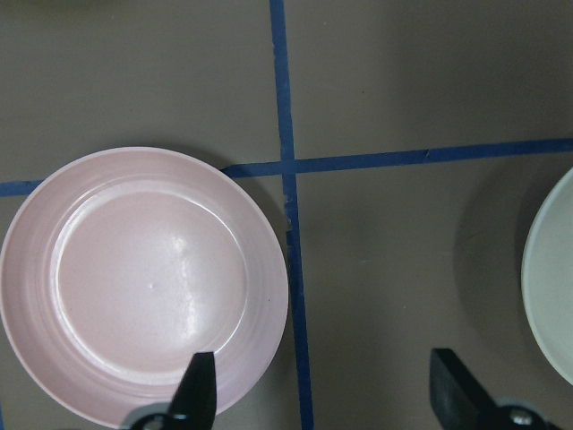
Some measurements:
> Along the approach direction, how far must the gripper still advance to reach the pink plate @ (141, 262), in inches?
About 5.8 in
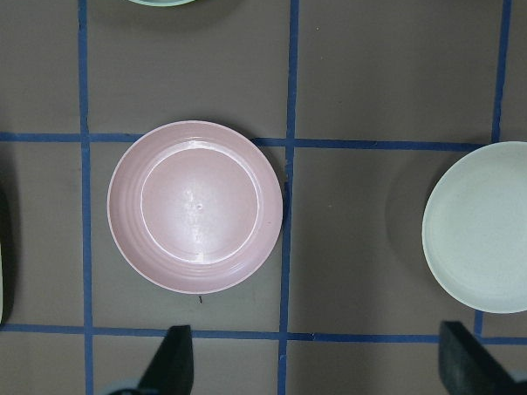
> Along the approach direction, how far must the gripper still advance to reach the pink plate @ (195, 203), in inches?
About 13.0 in
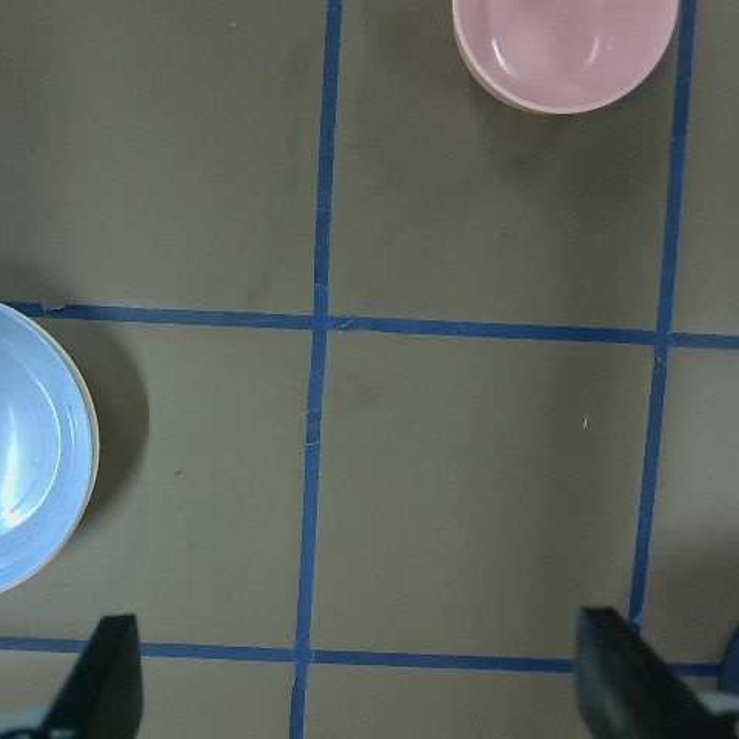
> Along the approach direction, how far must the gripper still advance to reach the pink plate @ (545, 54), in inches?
About 13.5 in
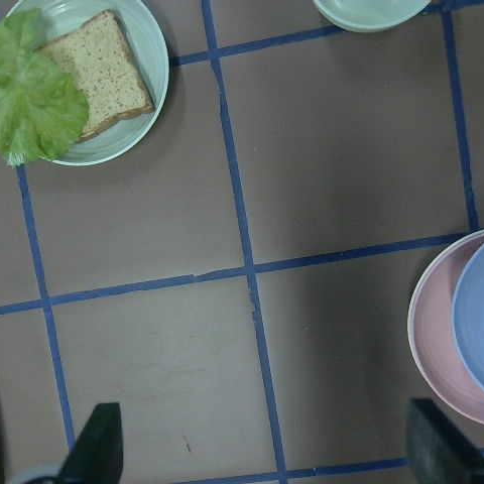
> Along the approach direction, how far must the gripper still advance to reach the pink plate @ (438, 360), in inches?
About 13.0 in
